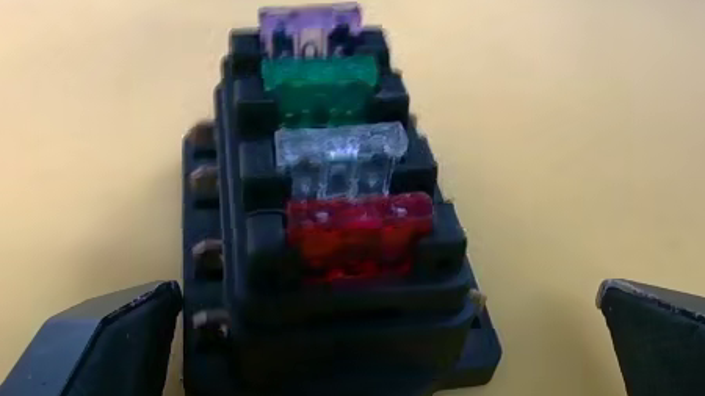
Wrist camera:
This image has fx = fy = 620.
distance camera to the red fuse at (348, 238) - 87 millimeters
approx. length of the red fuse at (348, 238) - 20 millimeters
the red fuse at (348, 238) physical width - 12 millimeters
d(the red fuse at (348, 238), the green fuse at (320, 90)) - 32 millimeters
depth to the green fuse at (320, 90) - 106 millimeters
